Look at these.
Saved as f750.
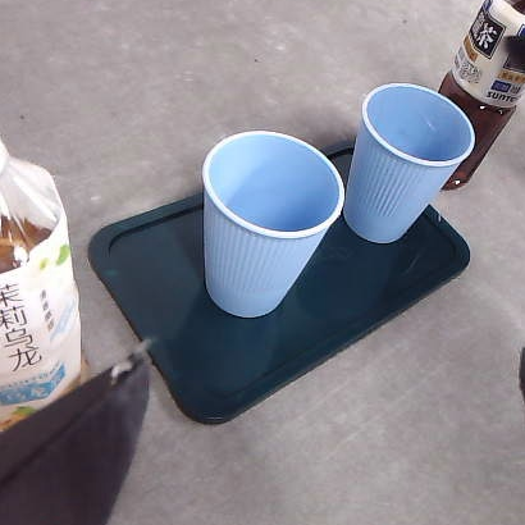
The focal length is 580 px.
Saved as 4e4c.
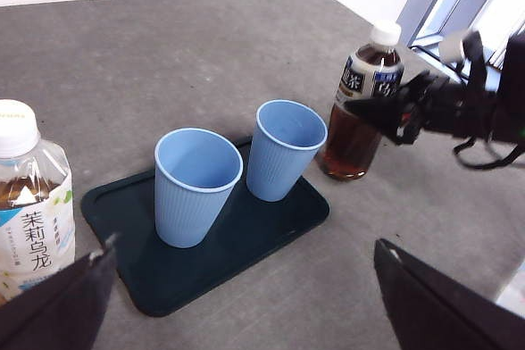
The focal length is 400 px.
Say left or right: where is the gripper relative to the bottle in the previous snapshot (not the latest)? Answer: left
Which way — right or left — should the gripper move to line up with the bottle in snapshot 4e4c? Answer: left
